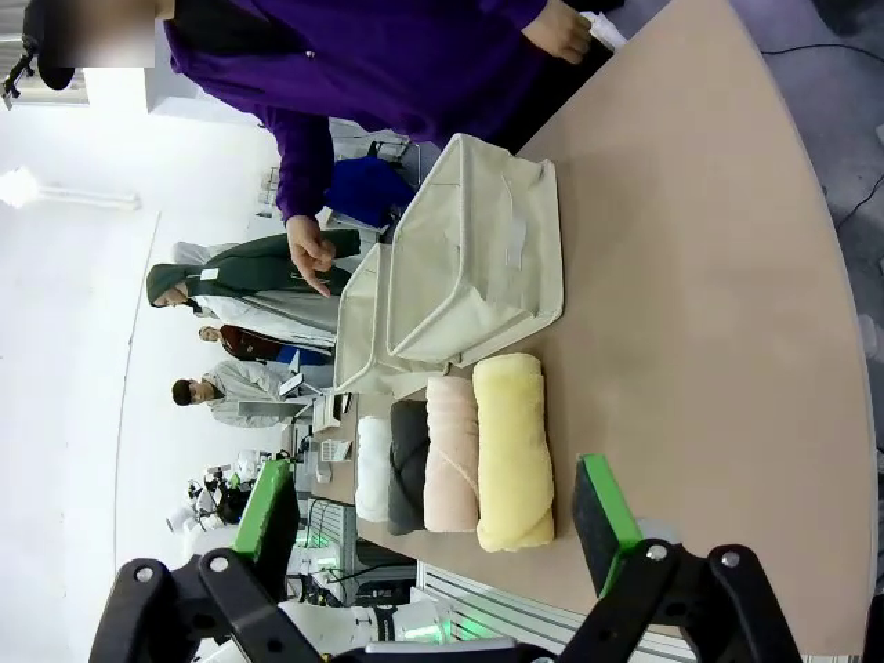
What's the grasp width for the yellow towel at (517, 486)?
A. 0.073 m
B. 0.030 m
C. 0.047 m
A
How far into the scene is the roll at (376, 435), counting from the camera?
A. 1.836 m
B. 0.951 m
B
How far off is the yellow towel at (517, 486) from whoever took this picture?
A. 0.084 m
B. 0.273 m
C. 0.491 m
D. 0.152 m
C
Camera-wise, the pale pink towel at (452, 417) or the dark grey towel at (409, 448), which is closer?
A. the pale pink towel
B. the dark grey towel
A
What would a ruler say the yellow towel at (517, 486) is, lengthwise?
A. 0.096 m
B. 0.210 m
B
